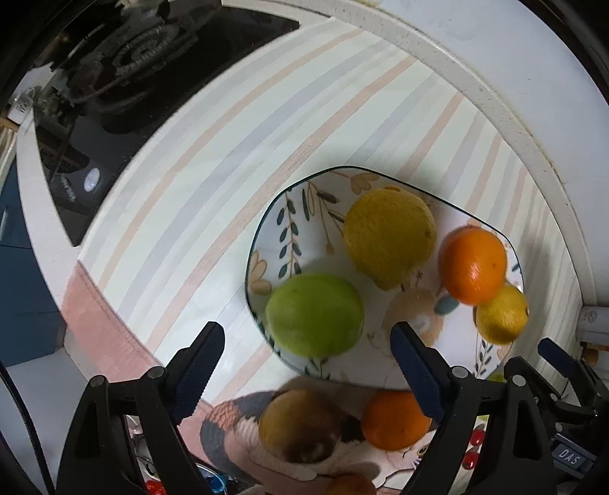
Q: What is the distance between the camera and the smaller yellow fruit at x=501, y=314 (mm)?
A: 140mm
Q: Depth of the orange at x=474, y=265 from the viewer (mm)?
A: 139mm
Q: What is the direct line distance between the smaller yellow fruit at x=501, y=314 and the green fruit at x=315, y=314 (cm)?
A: 16.1cm
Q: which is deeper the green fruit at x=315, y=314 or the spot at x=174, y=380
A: The green fruit at x=315, y=314
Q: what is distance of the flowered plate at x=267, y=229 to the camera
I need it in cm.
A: 15.6cm
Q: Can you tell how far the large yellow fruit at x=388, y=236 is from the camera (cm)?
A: 12.2cm
